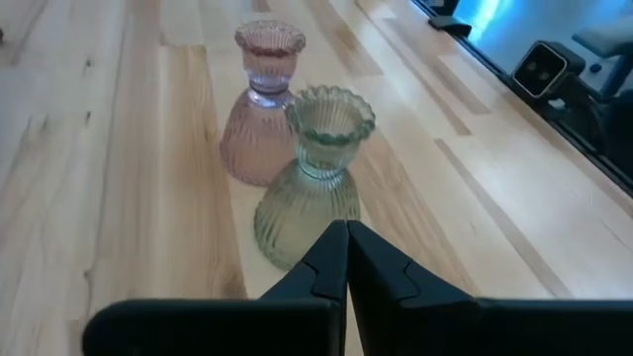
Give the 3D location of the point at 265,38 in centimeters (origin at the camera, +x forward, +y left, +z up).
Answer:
(18.4, 3.1, 8.3)

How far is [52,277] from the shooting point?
6.67 inches

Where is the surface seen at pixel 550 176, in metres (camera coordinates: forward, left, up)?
(0.282, -0.205, 0.004)

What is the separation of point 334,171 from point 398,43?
1.067 ft

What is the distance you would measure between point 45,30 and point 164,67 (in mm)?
136

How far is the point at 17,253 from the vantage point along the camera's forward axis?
175mm

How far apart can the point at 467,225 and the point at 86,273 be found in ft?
0.795

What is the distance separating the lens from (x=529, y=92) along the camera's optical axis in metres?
0.349

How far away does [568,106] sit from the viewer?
0.332 meters

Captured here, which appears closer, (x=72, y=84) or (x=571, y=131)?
(x=72, y=84)

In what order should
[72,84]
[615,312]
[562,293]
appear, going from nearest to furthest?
[615,312], [562,293], [72,84]

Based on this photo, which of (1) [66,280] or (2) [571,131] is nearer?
(1) [66,280]

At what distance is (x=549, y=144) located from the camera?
31.2 cm

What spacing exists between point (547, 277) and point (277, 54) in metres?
0.224

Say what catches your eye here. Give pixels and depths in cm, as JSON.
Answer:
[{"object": "green holder", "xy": [309, 183], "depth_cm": 16.2}]

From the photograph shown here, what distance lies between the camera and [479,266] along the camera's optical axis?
0.211 metres

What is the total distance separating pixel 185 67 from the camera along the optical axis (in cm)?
31.3

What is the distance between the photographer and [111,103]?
0.265m
